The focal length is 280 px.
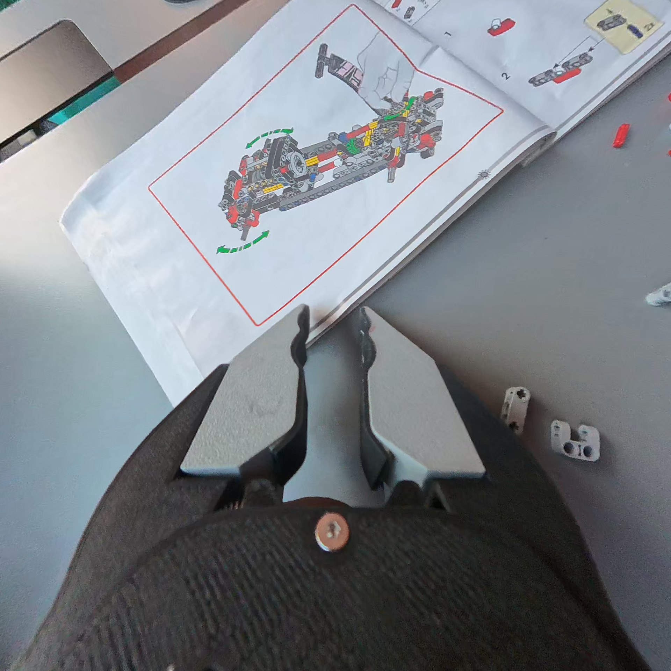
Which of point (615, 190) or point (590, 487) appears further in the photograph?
point (615, 190)

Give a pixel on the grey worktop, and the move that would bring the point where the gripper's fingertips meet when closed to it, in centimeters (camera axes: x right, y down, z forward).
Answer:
[508,308], offset (9.6, 0.0, 0.3)

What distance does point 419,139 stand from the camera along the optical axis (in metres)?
0.167

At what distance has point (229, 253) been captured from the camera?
0.567 ft

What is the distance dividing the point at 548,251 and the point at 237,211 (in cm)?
18.7

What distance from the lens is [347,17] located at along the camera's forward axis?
0.191 metres

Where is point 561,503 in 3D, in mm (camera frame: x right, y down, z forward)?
(46, 34, 58)

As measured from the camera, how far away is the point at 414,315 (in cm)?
16.0

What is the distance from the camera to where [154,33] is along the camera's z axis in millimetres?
239

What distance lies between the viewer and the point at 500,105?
0.523ft

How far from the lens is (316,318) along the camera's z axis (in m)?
0.154

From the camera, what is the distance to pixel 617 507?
12.9 centimetres

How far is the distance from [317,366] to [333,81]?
188 mm

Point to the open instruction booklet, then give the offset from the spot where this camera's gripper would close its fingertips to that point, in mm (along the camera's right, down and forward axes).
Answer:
[326,217], offset (-5, -55, 15)

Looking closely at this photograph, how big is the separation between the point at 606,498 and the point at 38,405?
307 millimetres

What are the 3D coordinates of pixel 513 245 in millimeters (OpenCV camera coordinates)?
(103, -52, 164)

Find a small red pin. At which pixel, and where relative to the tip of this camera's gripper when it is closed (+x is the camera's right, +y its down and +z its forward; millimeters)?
(621, 135), offset (172, -105, 17)

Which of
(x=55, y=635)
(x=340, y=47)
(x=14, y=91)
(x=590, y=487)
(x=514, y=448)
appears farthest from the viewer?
(x=14, y=91)

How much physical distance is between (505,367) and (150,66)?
0.344 meters
